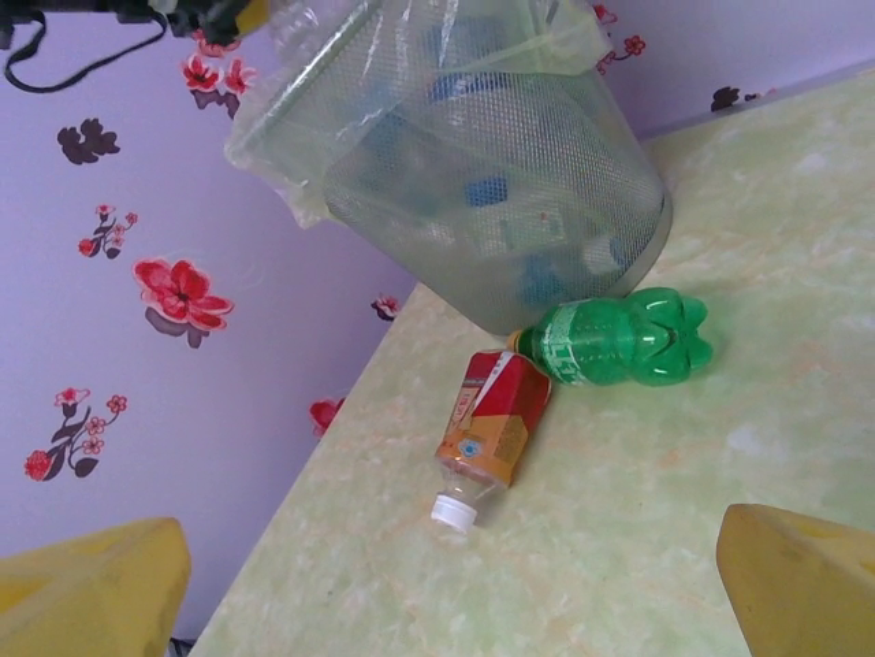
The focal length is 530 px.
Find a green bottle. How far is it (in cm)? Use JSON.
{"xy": [643, 338], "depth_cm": 32.0}
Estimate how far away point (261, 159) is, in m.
0.355
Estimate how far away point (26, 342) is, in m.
0.552
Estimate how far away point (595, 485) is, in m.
0.346
